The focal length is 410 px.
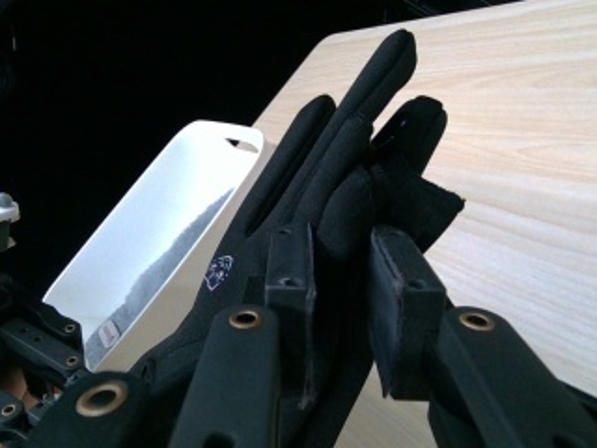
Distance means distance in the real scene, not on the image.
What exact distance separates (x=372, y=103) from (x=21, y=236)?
42.43 inches

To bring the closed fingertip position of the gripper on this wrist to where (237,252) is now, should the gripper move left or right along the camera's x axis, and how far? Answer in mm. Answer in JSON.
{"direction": "left", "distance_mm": 27}

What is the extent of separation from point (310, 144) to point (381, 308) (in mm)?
65

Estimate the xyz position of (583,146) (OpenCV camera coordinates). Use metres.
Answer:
(0.192, -0.052, 0.273)

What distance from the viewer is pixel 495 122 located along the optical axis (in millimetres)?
332

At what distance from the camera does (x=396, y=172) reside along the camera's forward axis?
0.341 ft

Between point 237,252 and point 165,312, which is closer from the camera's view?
point 237,252

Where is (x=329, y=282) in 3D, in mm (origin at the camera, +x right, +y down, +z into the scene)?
(7, 14, 94)

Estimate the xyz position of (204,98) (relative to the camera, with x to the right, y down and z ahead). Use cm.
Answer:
(-25.3, -33.7, 108.3)

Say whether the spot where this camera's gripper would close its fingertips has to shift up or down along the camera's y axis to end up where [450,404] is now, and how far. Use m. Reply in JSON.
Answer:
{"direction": "down", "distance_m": 0.021}

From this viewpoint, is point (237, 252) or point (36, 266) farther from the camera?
point (36, 266)

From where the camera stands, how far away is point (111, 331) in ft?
1.467

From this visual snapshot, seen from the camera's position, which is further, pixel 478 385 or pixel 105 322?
pixel 105 322

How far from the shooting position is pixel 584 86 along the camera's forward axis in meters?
0.298

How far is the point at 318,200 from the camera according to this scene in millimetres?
104

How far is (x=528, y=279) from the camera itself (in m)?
0.246

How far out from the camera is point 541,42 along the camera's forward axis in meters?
0.350

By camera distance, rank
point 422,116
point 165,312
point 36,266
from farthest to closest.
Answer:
point 36,266 > point 165,312 > point 422,116

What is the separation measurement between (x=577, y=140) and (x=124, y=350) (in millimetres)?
354

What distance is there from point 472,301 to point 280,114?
0.395 m

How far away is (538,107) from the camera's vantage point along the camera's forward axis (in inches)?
12.34

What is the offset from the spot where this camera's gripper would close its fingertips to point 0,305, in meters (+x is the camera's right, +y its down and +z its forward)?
(-0.162, 0.035, 0.095)

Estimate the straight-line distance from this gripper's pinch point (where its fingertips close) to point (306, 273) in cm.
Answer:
3.6

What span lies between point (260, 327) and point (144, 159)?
1.078m

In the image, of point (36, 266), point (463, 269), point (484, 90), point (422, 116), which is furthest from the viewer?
point (36, 266)

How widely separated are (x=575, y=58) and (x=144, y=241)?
0.459 meters

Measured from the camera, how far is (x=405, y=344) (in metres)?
0.072
